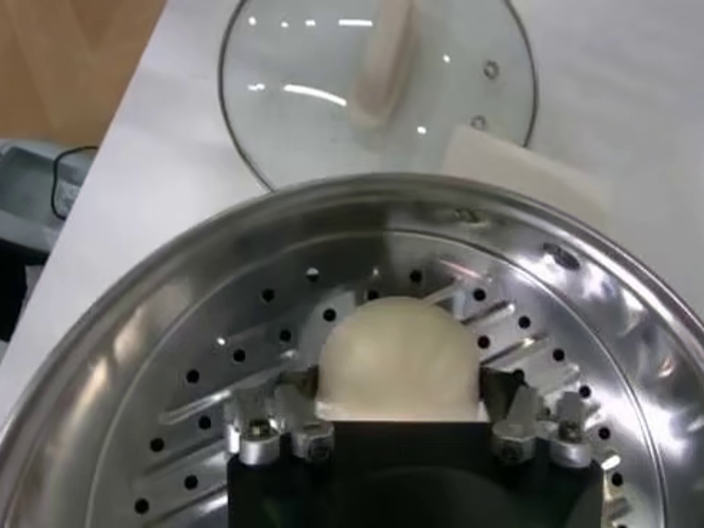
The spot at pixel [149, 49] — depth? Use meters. 0.428 m.
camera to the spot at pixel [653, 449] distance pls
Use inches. 8.4 in.
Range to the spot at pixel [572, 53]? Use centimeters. 42.9 cm.
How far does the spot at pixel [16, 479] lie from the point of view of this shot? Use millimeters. 172 mm.
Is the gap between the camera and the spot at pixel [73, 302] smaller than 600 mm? Yes.
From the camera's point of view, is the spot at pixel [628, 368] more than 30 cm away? No.
